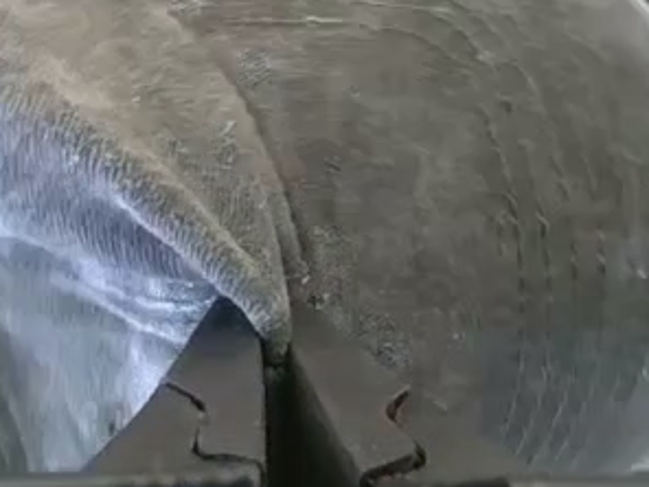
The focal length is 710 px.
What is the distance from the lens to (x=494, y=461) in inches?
2.62

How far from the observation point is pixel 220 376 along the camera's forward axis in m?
0.078

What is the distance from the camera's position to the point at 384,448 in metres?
0.067

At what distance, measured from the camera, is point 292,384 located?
8.7 cm

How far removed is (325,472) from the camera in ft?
0.250

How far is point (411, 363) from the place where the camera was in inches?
5.00

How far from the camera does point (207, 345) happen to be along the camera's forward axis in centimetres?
8.5

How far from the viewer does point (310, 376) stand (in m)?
0.081

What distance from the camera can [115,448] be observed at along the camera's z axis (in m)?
0.062
